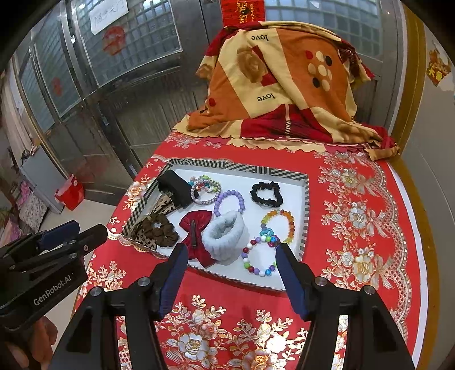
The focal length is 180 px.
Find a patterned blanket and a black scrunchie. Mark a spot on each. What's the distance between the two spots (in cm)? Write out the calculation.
Patterned blanket: pixel (281, 80), depth ~ 43.5 cm
Black scrunchie: pixel (273, 186), depth ~ 35.0 cm
Difference in the image plane ~ 35.7 cm
Depth difference = 43.5 - 35.0 = 8.5 cm
Distance = sqrt(difference in the image plane**2 + depth difference**2) = sqrt(35.7**2 + 8.5**2) = 36.7 cm
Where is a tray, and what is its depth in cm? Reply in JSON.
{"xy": [237, 176], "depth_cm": 39.5}
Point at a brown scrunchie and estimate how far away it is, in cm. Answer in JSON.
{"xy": [165, 235], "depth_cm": 30.8}
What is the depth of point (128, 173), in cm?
122.2
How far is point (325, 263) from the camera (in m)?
0.252
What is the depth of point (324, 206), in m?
0.320
